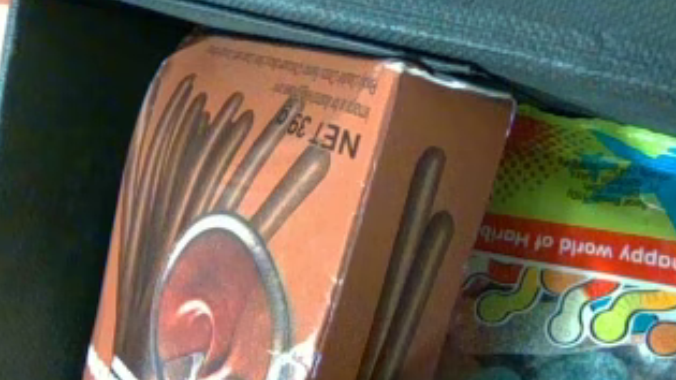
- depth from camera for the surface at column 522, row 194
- That's 13.3 cm.
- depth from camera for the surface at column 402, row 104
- That's 8.6 cm.
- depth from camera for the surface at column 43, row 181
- That's 12.6 cm.
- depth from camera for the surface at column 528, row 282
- That's 13.3 cm.
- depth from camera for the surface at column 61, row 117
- That's 12.5 cm.
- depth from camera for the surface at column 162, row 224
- That's 11.9 cm.
